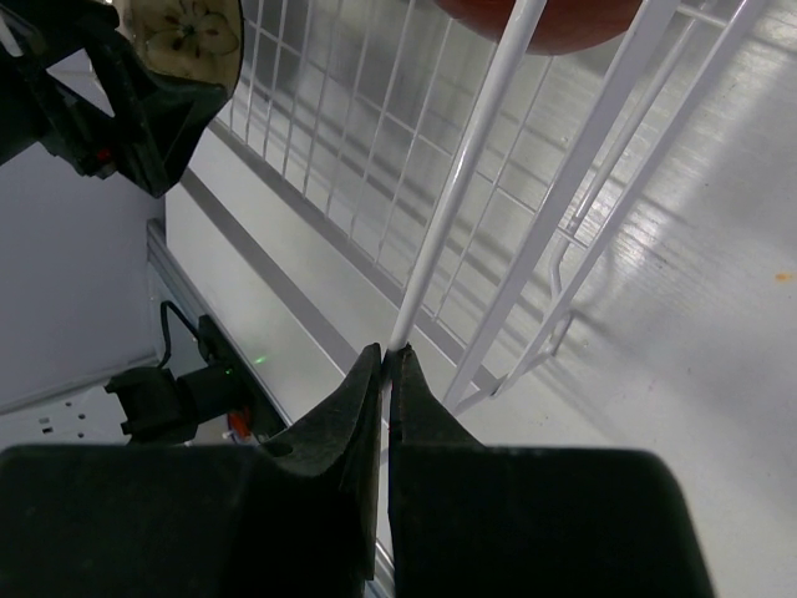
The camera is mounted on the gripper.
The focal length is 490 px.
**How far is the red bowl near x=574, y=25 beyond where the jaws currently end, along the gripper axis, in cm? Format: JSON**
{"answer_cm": 8.6}

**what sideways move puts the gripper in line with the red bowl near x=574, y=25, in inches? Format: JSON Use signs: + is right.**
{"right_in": 2.3}

